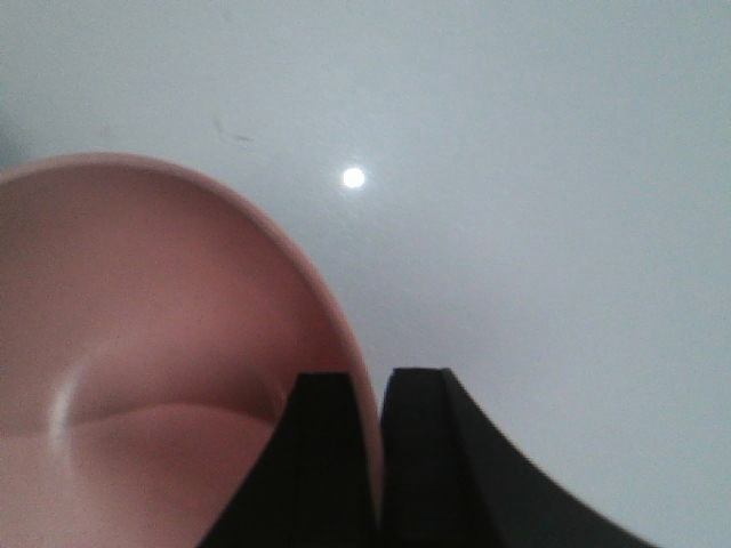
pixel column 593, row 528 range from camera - 6.7 centimeters
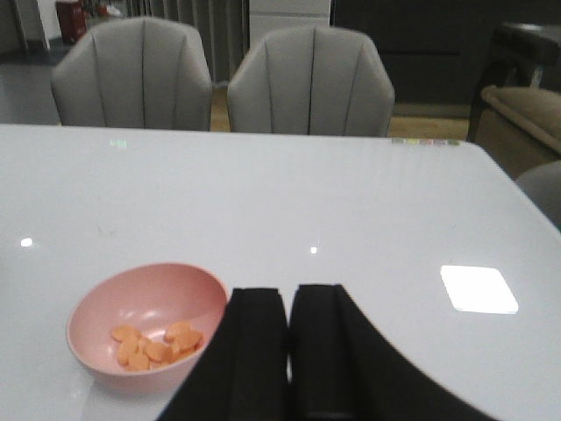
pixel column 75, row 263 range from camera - 52.0 centimeters
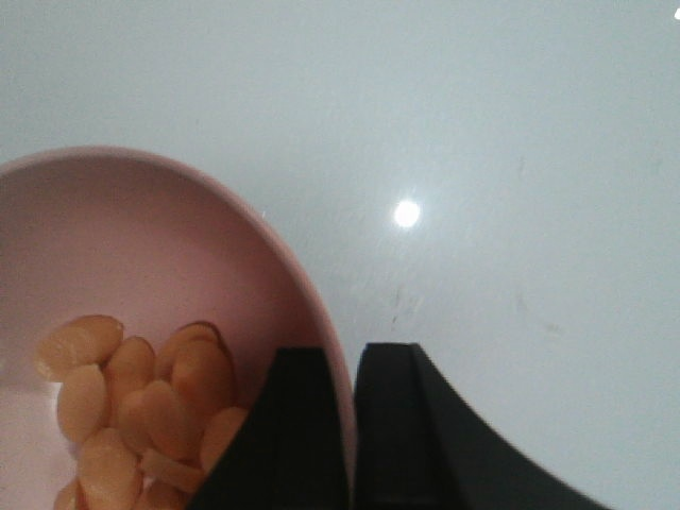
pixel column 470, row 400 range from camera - 28.9 centimeters
